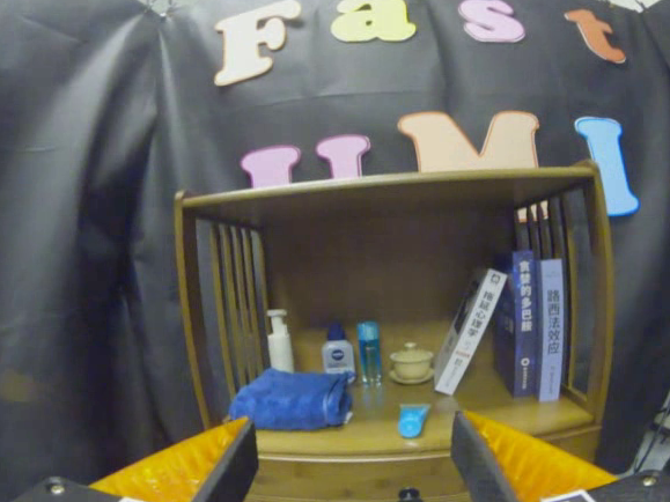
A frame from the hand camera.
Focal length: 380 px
From the camera's viewpoint, is the point at (x=206, y=466) closer in than the point at (x=429, y=289)?
Yep
Find the depth of the point at (x=492, y=20).
87.5 cm
In terms of depth, which comes first from the camera: the point at (x=203, y=323) or the point at (x=590, y=44)?
The point at (x=203, y=323)
What is the depth value of the point at (x=319, y=287)?
79.3 cm
What's the distance between the point at (x=206, y=466) and the point at (x=319, y=287)?
69.6 cm
Estimate the camera's range to the point at (x=124, y=69).
82.7 cm
